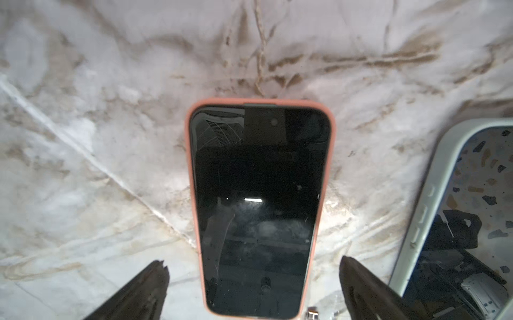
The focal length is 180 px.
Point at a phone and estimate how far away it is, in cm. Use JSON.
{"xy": [260, 143], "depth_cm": 8.9}
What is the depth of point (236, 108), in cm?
8.4
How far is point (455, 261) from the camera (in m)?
0.109
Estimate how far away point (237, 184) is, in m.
0.097
